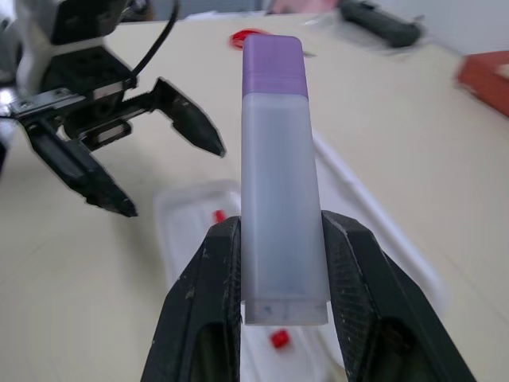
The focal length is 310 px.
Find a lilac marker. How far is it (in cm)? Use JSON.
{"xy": [285, 280], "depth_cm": 8.6}
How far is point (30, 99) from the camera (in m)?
0.172
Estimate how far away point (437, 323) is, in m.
0.057
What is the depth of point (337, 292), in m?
0.079
